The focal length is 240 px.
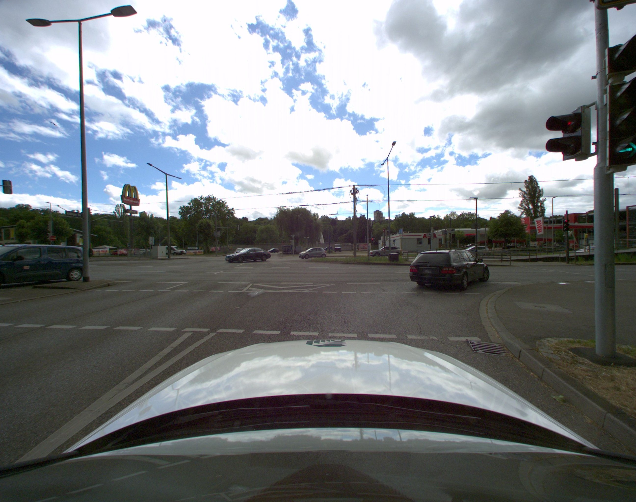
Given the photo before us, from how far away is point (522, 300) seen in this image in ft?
22.4

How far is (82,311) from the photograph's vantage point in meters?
5.95

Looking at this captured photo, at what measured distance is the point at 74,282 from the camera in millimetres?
10100

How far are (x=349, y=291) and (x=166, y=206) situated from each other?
104ft

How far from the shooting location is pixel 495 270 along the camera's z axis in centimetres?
1480

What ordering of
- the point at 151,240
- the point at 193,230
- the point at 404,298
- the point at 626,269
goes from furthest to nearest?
the point at 193,230 > the point at 151,240 > the point at 626,269 > the point at 404,298

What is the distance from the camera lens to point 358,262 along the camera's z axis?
2034cm

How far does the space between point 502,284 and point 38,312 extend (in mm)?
15201

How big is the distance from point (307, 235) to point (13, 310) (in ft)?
212

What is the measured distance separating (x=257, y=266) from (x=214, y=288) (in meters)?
10.1

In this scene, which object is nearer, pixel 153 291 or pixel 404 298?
pixel 404 298

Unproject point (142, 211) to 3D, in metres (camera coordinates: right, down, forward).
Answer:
(-37.95, -7.95, 50.16)

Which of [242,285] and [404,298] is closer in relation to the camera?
[404,298]

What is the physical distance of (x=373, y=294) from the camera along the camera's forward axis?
26.3 feet

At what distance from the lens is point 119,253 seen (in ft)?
162

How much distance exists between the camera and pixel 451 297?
745 centimetres

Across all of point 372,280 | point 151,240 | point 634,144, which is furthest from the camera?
point 151,240

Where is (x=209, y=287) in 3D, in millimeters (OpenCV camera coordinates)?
(-4673, 1534, 9841)

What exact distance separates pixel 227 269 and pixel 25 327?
13.0m

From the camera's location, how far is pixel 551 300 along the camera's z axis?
6711 millimetres

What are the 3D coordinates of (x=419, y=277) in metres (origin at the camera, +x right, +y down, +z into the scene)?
(3.48, 0.99, 8.55)

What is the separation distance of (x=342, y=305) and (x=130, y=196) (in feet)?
202

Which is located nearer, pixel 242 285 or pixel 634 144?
pixel 634 144
